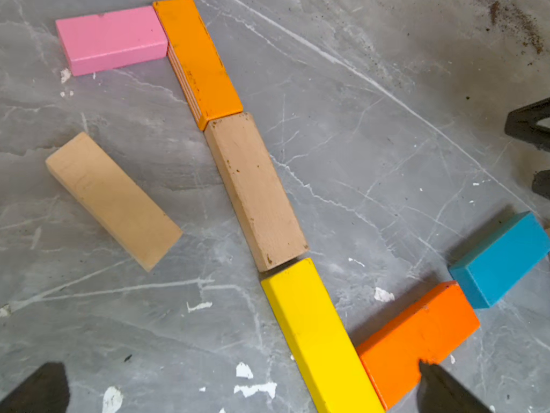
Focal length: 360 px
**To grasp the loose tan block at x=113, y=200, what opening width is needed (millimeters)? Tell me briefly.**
Something like 26 mm.

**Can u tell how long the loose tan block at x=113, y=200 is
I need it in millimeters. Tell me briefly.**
Probably 75 mm.

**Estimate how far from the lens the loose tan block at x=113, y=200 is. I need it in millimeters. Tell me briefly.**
Depth: 186 mm.

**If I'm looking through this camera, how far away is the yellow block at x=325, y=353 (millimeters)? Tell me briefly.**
Somewhere near 190 mm.

